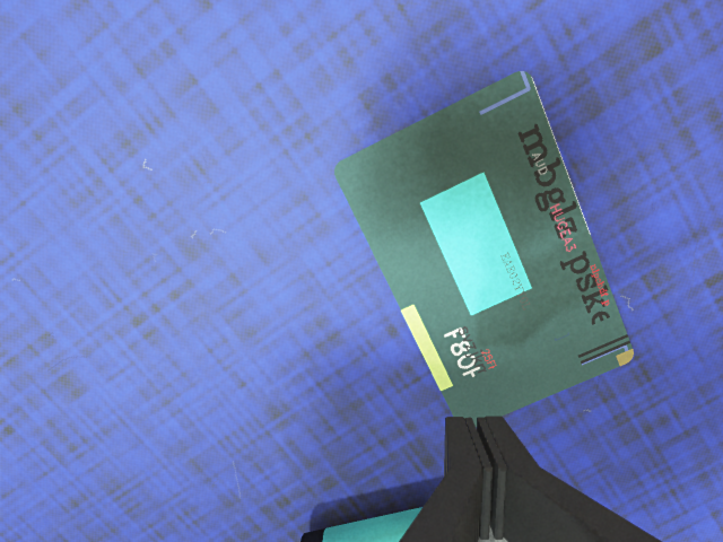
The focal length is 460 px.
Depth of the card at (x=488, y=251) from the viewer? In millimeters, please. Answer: 122 millimeters or so.
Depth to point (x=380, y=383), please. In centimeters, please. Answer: It's roughly 13.2 centimeters from the lens.
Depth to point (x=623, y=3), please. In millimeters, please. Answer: 108 millimeters, roughly.
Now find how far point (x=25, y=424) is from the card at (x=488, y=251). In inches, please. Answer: Roughly 5.7 inches.
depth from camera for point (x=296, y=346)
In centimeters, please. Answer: Looks like 12.9 centimeters.
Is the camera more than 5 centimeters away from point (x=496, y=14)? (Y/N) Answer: Y
